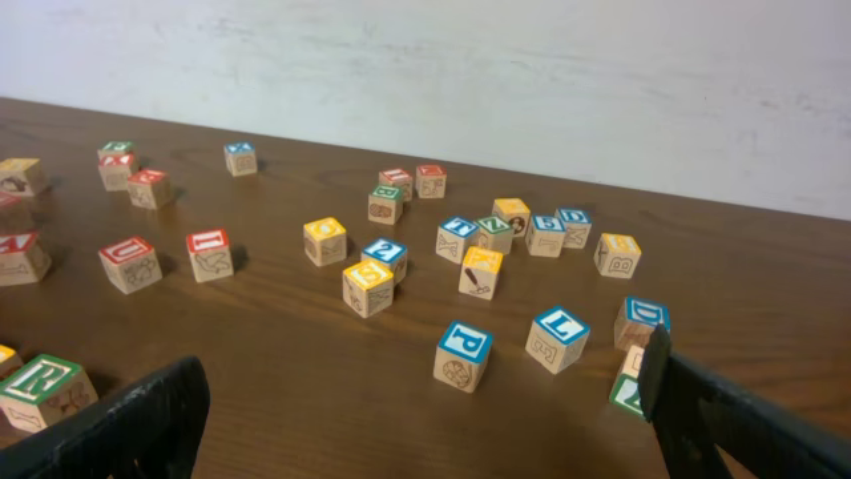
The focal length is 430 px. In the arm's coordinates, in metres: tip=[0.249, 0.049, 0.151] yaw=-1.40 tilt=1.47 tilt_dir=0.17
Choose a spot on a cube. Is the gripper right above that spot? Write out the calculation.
Cube: pixel (462, 354)
Spot straight below the gripper: below the image
Gap right in the image ≈ 0.032 m
Gap up in the image ≈ 0.140 m
Image right, in the arm's axes = (cos(yaw), sin(yaw)) = (cos(-1.40), sin(-1.40)) = (0.170, -0.985)
Image up, in the arm's axes = (-sin(yaw), cos(yaw)) = (0.985, 0.170)
Move = gap right × image right + gap up × image up = 0.032 × (0.170, -0.985) + 0.140 × (0.985, 0.170) = (0.143, -0.008) m
New position = tip + move = (0.249, 0.049) + (0.143, -0.008) = (0.392, 0.041) m
Distance to move = √(0.143² + (-0.008)²) = 0.143 m
Lined up (within 0.02 m)? 0.143 ≥ 0.02, so no
